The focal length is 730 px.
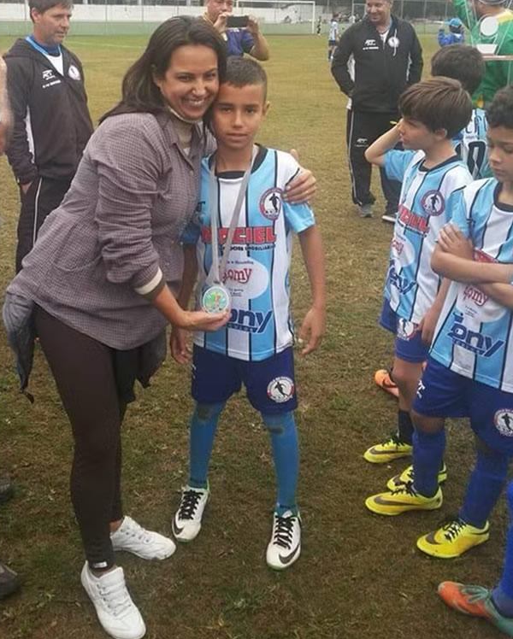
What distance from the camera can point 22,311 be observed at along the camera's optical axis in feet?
7.59

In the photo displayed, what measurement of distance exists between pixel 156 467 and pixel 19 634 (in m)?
1.10

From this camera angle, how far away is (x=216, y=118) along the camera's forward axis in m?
2.45

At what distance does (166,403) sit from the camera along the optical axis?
4107 millimetres

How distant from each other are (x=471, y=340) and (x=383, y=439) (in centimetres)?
129

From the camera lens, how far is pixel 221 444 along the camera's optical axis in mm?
3710

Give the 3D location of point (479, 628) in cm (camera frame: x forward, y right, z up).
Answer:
(261, 80, -111)

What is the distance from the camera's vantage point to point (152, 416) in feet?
13.0

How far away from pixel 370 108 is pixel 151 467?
5366 millimetres

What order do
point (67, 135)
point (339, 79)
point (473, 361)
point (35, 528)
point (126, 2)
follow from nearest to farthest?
point (473, 361)
point (35, 528)
point (67, 135)
point (339, 79)
point (126, 2)

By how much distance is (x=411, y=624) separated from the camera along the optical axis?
103 inches

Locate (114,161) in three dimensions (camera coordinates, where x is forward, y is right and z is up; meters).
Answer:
(2.09, -0.41, 0.45)

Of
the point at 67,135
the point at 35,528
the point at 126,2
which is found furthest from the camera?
the point at 126,2

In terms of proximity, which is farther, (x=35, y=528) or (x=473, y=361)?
(x=35, y=528)

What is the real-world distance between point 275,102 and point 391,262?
13.5m

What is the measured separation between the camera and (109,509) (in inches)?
102

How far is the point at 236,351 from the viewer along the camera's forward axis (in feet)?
8.92

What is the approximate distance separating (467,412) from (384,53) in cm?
574

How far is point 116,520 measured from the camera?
9.72ft

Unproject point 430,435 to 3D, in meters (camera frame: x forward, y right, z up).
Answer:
(2.96, 0.71, -0.47)

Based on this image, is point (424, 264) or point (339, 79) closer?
point (424, 264)

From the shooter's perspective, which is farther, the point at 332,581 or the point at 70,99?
the point at 70,99

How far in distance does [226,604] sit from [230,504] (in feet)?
1.99
